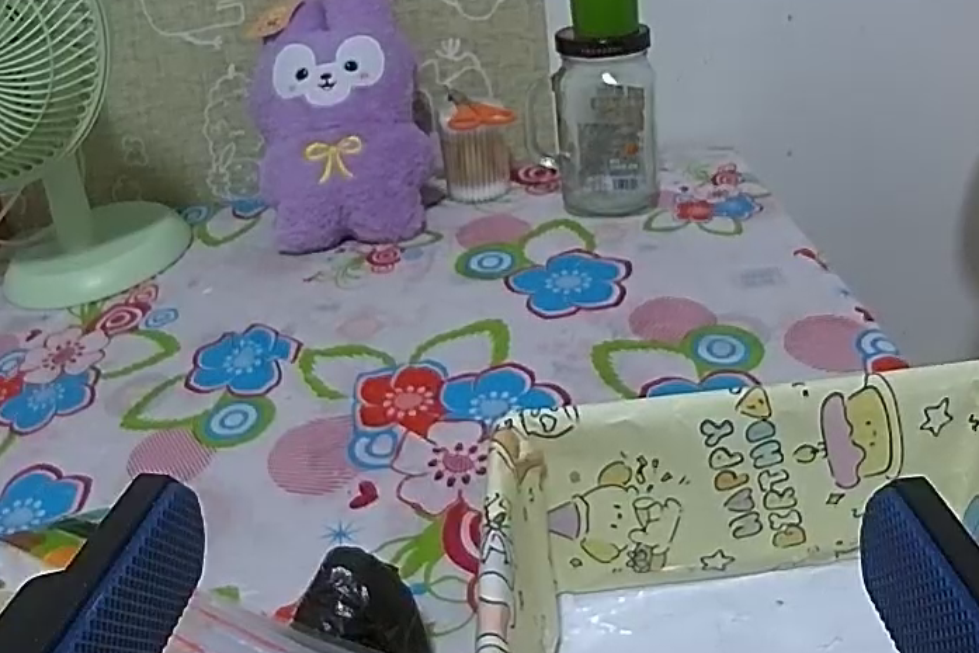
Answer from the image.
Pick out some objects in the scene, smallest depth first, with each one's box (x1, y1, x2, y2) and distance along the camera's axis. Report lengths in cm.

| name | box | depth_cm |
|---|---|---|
| glass jar | [553, 25, 660, 216] | 63.2 |
| cotton swab container | [441, 101, 518, 204] | 69.5 |

